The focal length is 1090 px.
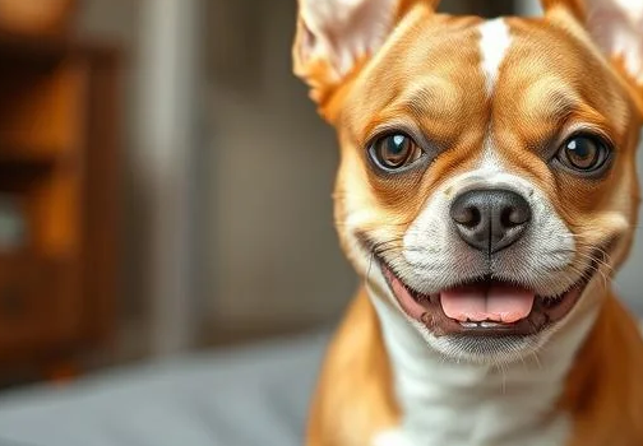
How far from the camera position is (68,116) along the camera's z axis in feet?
8.87

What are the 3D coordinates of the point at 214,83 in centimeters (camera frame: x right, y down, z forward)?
(-44, -58, 459)

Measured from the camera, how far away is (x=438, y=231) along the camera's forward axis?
49 cm

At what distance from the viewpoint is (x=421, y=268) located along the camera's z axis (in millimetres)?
498

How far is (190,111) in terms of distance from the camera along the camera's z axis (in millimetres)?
3544

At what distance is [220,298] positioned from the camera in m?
4.87

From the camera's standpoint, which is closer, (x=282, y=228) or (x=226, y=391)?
(x=226, y=391)

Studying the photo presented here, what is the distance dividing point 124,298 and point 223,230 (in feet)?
4.39

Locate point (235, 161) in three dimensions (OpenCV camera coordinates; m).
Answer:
(-0.37, -0.27, 4.82)

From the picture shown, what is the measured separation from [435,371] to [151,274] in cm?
307

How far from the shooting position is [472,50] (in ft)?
1.72

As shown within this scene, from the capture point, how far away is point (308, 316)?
5.05 metres

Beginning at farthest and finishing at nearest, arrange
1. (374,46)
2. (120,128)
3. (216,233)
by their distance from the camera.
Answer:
(216,233) → (120,128) → (374,46)

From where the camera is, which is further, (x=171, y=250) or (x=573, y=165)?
(x=171, y=250)

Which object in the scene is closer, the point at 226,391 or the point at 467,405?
the point at 467,405

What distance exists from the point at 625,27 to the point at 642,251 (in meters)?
0.90

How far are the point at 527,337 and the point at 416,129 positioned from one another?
0.11 m

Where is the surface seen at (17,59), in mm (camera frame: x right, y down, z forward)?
(-735, -402, 2735)

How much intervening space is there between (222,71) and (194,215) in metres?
1.22

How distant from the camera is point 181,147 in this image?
3.52 metres

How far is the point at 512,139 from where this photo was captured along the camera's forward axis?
0.51 metres

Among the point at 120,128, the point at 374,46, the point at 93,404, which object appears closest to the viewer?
the point at 374,46

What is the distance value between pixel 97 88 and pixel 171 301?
38.8 inches
